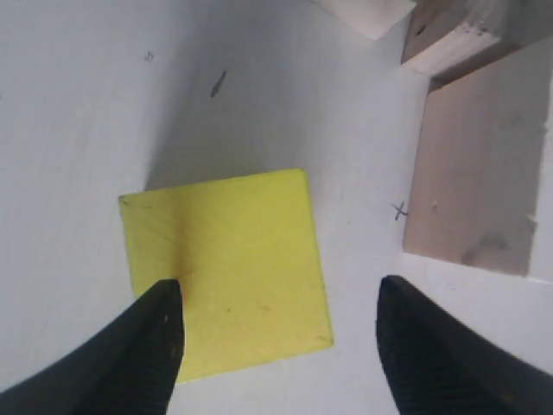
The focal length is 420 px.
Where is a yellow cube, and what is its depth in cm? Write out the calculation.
Position in the image: (235, 238)
Edges: (211, 182), (242, 368)
Size in the image = √((242 - 211)² + (368 - 182)²) = 189 px
Physical size ≈ 6.0 cm
Depth = focal length × physical size / size in the image = 420 × 6.0 / 189 = 13.3 cm
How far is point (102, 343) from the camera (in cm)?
8.2
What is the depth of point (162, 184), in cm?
19.3
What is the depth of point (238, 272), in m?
0.136
